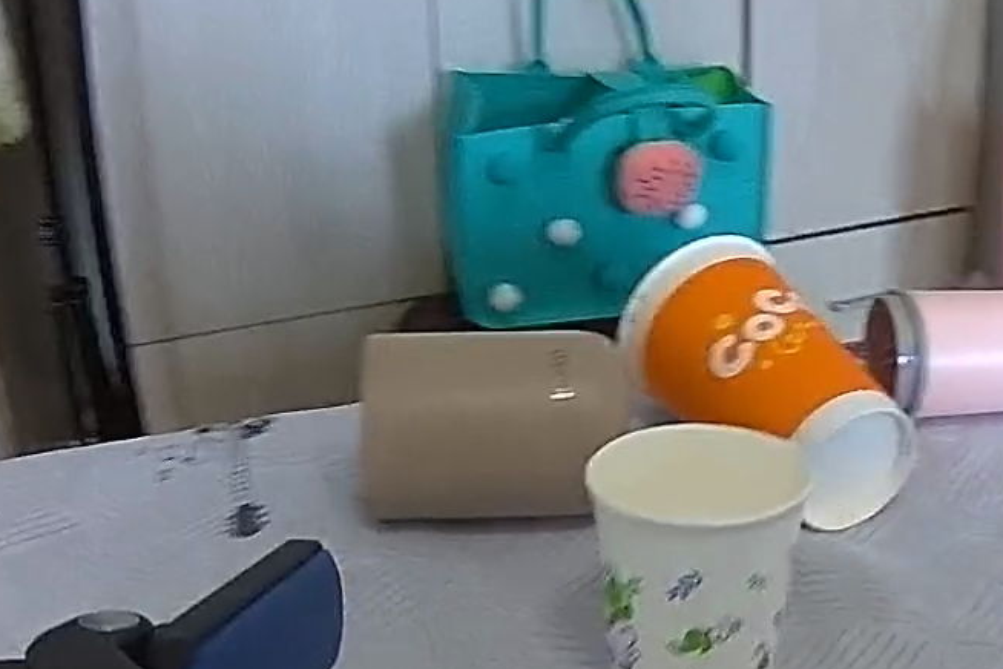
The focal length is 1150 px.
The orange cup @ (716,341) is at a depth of 498 mm.
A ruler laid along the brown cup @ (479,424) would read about 105 mm.
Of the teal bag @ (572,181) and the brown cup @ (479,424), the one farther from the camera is the teal bag.
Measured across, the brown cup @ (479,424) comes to 75 mm.
